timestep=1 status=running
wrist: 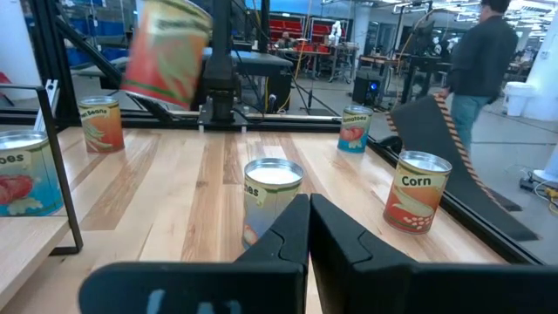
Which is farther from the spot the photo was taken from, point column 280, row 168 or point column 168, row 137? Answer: Point column 168, row 137 is further away.
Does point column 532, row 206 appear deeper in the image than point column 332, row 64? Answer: no
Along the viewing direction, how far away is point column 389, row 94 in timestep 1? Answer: Depth: 4.45 meters.
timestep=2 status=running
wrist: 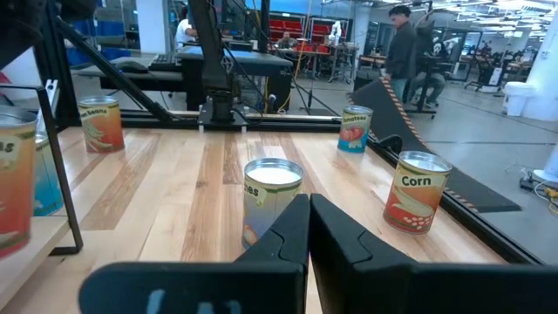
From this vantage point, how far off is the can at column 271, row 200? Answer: It's 0.30 meters away.
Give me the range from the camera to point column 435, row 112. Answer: 4.48 meters, roughly.
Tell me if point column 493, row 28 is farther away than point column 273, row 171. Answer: yes
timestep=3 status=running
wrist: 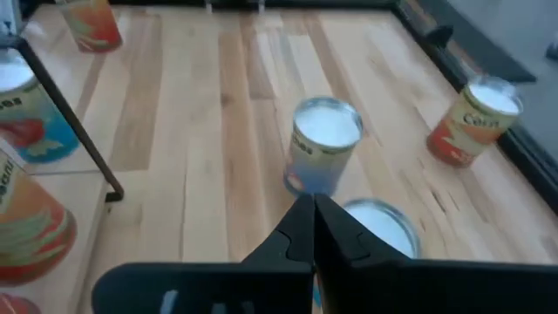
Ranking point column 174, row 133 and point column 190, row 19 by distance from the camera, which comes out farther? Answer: My answer is point column 190, row 19.
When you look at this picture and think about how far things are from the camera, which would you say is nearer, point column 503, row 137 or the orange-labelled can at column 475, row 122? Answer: That's the orange-labelled can at column 475, row 122.
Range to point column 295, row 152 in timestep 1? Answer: Approximately 0.65 meters.
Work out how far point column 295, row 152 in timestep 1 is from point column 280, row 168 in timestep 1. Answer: About 0.32 meters.
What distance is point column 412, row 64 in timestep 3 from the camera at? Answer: Looks like 0.53 meters.
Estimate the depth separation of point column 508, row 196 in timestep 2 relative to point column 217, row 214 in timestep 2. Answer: by 1.94 meters
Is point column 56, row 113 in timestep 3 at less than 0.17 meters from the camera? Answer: no
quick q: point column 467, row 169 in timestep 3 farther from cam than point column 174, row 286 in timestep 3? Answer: yes
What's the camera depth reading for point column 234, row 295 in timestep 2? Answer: Estimated at 0.04 meters.
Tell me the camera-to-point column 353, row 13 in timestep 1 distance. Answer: Close to 4.40 meters.
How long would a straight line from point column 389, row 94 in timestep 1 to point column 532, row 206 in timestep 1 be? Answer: Close to 2.65 meters.
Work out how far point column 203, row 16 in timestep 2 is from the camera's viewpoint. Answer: It's roughly 0.56 meters from the lens.
